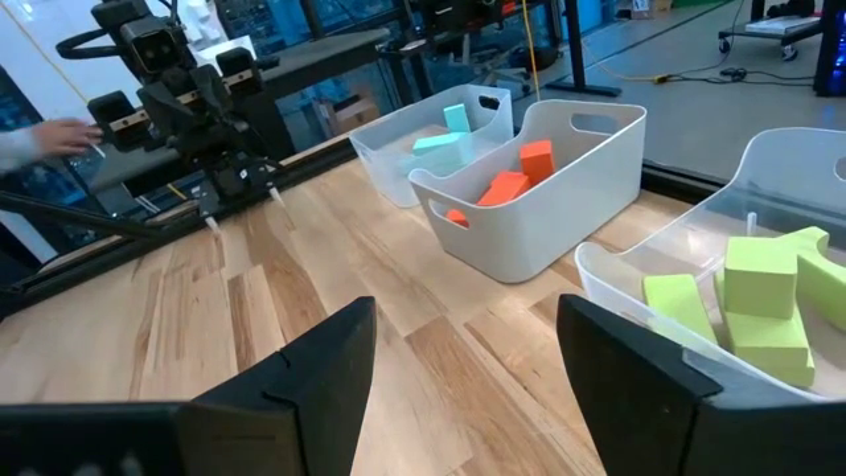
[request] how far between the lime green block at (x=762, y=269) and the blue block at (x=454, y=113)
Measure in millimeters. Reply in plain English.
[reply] The real-world distance between the lime green block at (x=762, y=269) and the blue block at (x=454, y=113) is approximately 465 millimeters.
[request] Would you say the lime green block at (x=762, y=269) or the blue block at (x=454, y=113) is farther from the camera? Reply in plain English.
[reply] Of the two, the lime green block at (x=762, y=269) and the blue block at (x=454, y=113), the farther is the blue block.
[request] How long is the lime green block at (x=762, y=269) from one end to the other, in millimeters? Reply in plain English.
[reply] A ruler laid along the lime green block at (x=762, y=269) would read about 41 millimeters.
